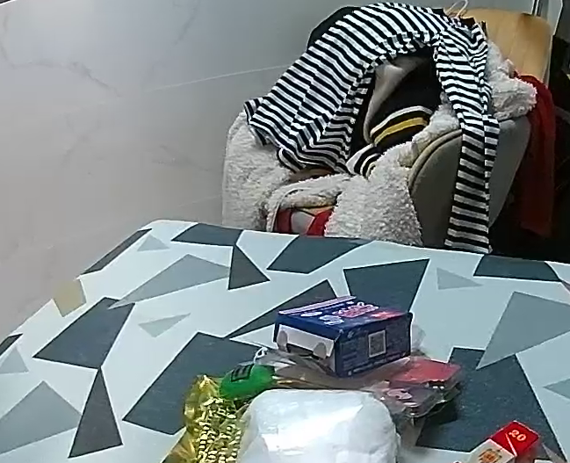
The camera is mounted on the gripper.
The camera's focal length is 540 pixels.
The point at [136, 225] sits 52.1 in from the camera.
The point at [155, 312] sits 25.3 in from the camera.
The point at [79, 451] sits 17.1 in from the camera.
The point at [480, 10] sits 43.0 in from the camera.
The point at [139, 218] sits 52.0 in from the camera.
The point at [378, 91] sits 38.2 in from the camera.
